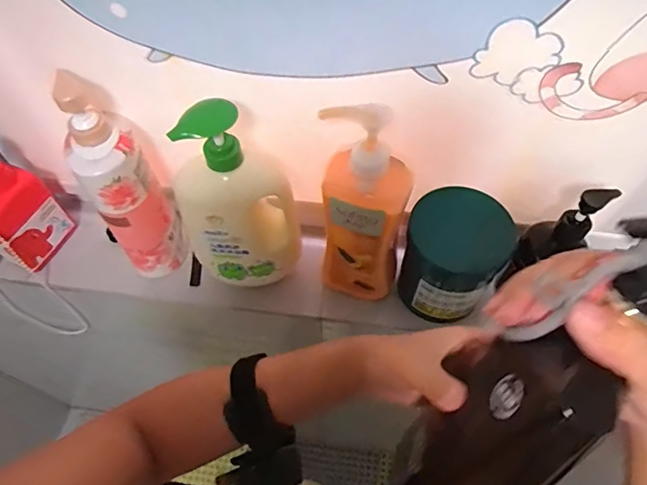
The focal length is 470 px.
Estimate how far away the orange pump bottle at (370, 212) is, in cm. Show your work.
Edges: (364, 104), (369, 299)
Physical size ≈ 20.2 cm
Size in the image = √((369 - 364)² + (299 - 104)²) = 195 px
Depth = focal length × physical size / size in the image = 470 × 20.2 / 195 = 48.7 cm
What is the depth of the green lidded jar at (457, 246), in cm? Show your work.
Edges: (457, 186), (457, 321)
Physical size ≈ 15.7 cm
Size in the image = 321 - 186 = 135 px
Depth = focal length × physical size / size in the image = 470 × 15.7 / 135 = 54.7 cm
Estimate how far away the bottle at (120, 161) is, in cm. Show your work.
Edges: (61, 69), (165, 276)
Physical size ≈ 26.2 cm
Size in the image = √((165 - 61)² + (276 - 69)²) = 232 px
Depth = focal length × physical size / size in the image = 470 × 26.2 / 232 = 53.1 cm
